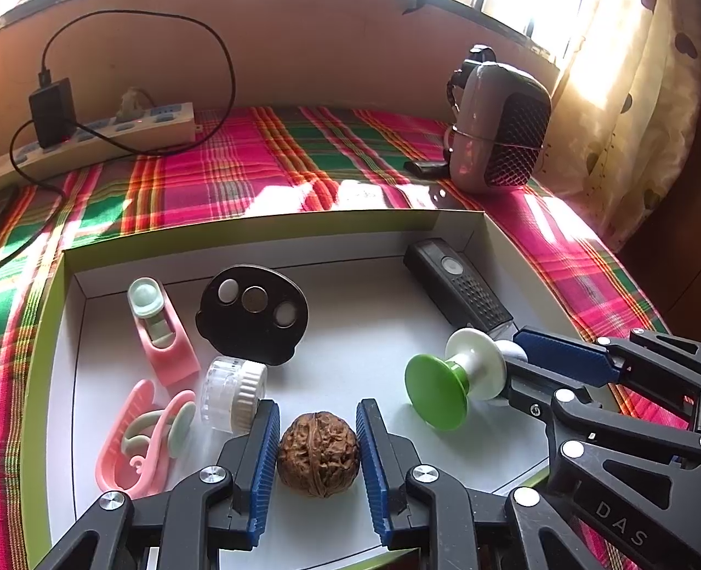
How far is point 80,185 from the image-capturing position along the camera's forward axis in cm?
21.7

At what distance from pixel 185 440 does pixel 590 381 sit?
0.574 feet

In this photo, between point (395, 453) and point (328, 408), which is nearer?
point (395, 453)

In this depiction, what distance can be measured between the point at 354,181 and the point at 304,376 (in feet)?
0.576

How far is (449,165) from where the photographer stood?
324 mm

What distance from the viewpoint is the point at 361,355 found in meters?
0.152

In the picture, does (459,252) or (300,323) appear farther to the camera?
(459,252)

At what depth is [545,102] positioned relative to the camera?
0.254 meters

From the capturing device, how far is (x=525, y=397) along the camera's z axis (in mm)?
113

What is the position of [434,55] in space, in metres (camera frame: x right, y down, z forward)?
(0.137, -0.358, 0.425)

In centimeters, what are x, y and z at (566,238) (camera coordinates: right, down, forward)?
(23.3, -5.6, 30.9)

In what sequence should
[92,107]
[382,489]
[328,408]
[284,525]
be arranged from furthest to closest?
[92,107] > [328,408] > [284,525] > [382,489]

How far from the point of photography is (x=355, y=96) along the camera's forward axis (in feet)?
1.452

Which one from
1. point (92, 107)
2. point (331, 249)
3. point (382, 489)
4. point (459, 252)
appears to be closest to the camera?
point (382, 489)

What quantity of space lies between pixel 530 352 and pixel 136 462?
174mm

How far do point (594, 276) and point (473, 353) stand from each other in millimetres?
245

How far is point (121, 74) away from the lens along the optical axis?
280 mm

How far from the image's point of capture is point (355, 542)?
0.095 metres

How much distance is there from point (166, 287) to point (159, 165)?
0.527ft

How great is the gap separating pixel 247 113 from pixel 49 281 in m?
0.311

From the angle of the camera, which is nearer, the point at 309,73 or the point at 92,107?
the point at 92,107

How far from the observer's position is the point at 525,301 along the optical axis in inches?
7.13

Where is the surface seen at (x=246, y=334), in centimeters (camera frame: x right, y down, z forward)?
(-4.2, 2.0, 13.2)
